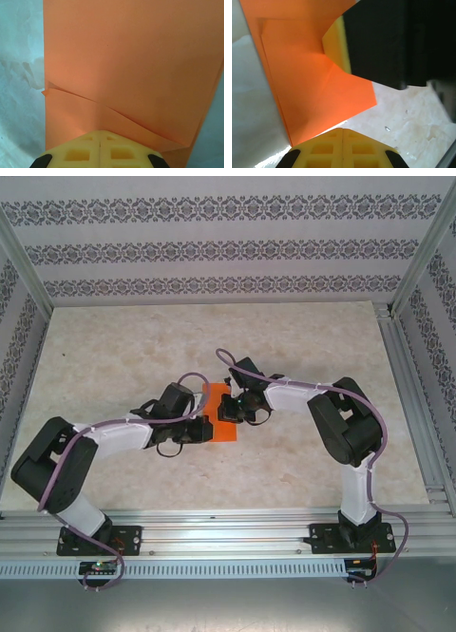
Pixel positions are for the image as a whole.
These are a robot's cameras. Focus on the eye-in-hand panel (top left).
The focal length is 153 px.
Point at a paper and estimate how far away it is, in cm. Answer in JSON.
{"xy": [131, 44], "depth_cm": 7.0}
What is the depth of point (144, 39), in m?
0.067
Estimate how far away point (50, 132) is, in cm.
12.2
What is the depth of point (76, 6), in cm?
8.1
